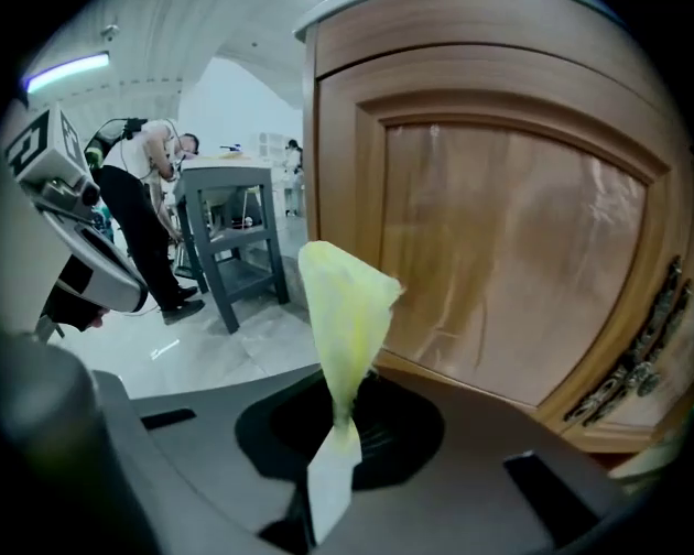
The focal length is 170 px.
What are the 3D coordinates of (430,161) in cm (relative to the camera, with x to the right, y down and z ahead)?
(4.7, -6.6, 7.8)

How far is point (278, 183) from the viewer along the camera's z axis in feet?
10.32

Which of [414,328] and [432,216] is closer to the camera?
[432,216]

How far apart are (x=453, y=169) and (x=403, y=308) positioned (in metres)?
0.10

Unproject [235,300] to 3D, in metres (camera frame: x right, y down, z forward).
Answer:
(-0.540, 0.108, 0.712)

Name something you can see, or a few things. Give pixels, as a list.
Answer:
- wooden cabinet door (512, 259)
- thin yellow cloth (345, 315)

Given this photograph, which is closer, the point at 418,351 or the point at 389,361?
the point at 418,351

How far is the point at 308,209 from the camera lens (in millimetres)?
130

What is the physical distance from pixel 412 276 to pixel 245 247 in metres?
1.31

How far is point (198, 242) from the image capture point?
523 mm

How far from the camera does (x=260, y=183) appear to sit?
0.66 meters

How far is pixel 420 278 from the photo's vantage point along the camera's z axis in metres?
0.11

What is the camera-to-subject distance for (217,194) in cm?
63.0

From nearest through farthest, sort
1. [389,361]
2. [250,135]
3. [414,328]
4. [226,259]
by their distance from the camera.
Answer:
[414,328] → [389,361] → [226,259] → [250,135]

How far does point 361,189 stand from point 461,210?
2.47 inches

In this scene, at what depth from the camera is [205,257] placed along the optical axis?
55.8cm

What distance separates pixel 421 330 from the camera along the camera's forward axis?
120 millimetres

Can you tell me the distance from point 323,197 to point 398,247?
68mm
